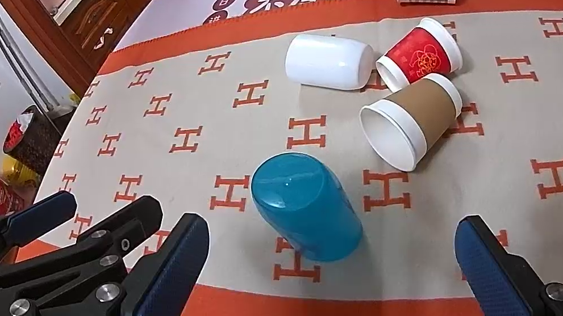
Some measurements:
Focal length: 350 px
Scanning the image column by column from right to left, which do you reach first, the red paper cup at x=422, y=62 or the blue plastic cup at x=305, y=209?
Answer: The red paper cup.
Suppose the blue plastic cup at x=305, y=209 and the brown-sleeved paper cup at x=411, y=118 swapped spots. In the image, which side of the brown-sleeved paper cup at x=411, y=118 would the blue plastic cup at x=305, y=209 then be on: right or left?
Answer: Right.
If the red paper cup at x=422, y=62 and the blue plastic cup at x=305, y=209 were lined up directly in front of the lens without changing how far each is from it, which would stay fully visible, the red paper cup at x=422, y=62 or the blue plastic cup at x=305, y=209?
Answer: The blue plastic cup.
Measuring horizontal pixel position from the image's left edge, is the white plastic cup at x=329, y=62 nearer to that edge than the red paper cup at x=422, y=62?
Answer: Yes.
